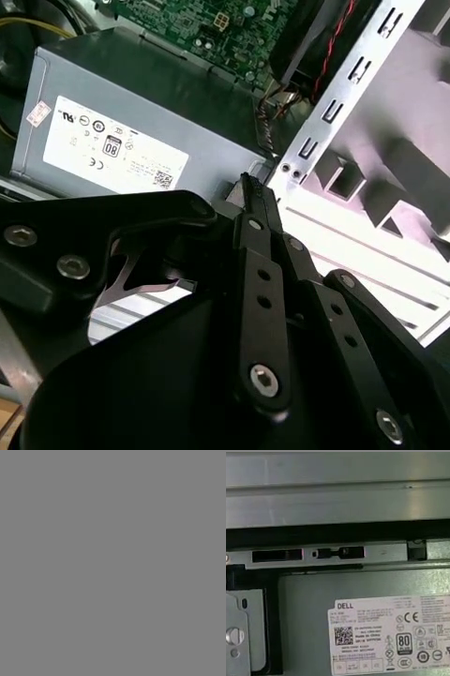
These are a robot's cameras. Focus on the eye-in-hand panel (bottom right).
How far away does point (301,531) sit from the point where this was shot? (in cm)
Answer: around 21.5cm
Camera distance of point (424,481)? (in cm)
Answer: around 41.4cm
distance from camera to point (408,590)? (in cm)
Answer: around 23.3cm
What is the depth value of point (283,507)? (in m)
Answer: around 0.386m
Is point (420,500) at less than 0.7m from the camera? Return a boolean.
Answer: true
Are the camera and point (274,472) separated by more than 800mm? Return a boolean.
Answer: false
